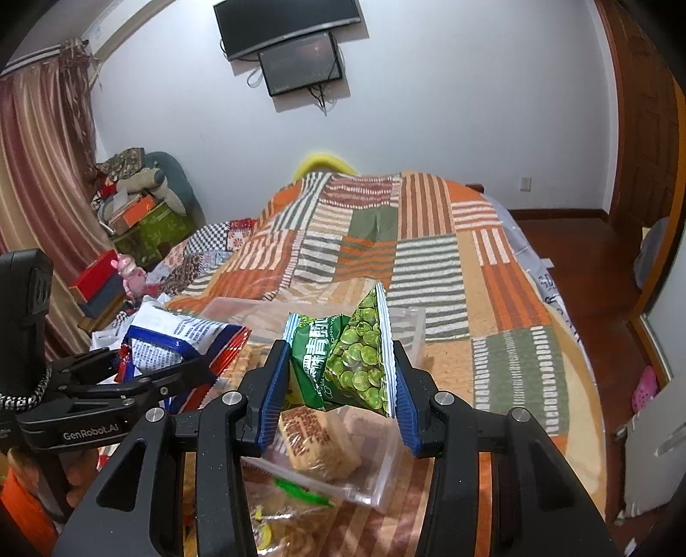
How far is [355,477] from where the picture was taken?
0.575 feet

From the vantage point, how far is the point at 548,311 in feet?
0.773

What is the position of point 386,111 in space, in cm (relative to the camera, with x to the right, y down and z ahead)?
(26.8, -91.4, 116.4)

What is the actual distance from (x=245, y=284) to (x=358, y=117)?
3.851 feet

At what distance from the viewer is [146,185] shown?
1285 mm

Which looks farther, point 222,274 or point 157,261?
point 157,261

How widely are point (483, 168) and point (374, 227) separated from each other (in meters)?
1.204

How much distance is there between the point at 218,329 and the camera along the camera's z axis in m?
0.172

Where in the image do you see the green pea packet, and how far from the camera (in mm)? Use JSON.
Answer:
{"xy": [347, 360], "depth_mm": 100}

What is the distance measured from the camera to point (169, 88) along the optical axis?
3.548ft

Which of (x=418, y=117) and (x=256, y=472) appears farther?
(x=418, y=117)

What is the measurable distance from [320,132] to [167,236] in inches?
43.17

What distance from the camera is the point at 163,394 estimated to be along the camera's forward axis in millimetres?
118

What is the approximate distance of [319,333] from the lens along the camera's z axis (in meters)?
0.117

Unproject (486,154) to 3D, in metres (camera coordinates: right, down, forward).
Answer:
(0.871, -0.753, 1.219)

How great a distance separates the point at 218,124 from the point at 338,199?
121.6cm

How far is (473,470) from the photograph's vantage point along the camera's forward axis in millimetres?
44

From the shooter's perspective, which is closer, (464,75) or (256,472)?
(256,472)
